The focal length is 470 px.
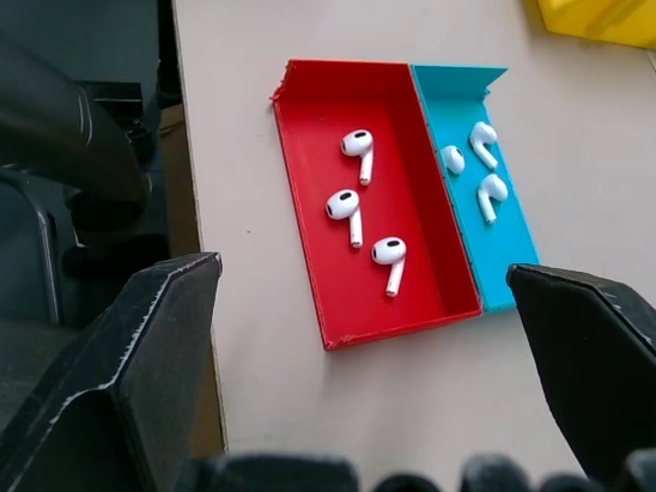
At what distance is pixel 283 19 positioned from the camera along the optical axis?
0.290 metres

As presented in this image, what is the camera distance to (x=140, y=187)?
60.9 centimetres

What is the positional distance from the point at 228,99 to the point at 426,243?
134 mm

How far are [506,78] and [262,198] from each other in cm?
20.5

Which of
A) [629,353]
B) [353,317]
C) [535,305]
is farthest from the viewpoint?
[353,317]

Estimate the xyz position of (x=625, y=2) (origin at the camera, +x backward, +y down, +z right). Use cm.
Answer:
(-33.8, -17.6, 21.5)

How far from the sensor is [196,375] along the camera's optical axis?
0.086 metres

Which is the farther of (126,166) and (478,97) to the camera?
(126,166)

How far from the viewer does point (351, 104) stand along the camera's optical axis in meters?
0.280

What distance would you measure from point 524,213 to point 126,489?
11.11 inches

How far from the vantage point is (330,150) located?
26.7cm

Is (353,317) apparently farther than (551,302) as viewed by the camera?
Yes

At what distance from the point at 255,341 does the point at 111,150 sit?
14.76 inches

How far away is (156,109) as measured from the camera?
3.337 ft

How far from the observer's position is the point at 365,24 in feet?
1.015

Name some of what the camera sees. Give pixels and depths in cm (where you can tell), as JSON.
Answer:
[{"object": "blue tray", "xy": [510, 256]}, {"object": "red tray", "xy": [317, 244], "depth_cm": 24.5}]

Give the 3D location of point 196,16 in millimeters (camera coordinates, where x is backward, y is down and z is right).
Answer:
(-272, -132, -75)

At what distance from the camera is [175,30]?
0.879 feet
